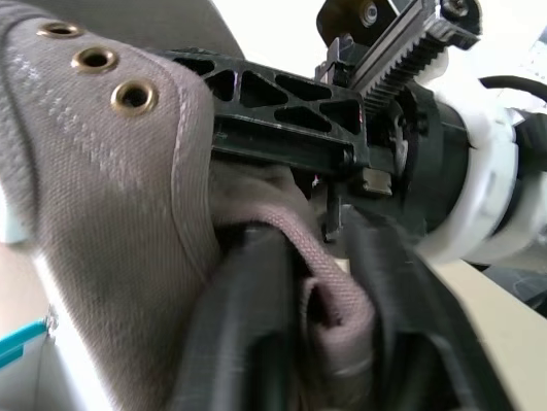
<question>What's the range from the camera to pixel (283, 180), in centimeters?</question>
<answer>10.1 cm.</answer>
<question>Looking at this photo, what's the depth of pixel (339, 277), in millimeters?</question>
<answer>69 mm.</answer>
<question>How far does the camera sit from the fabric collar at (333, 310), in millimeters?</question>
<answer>67 mm.</answer>
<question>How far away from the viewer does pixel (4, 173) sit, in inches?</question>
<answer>2.5 in.</answer>
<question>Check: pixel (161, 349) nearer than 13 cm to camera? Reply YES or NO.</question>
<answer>YES.</answer>
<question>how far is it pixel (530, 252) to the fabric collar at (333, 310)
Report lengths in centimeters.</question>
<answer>10.3 cm.</answer>
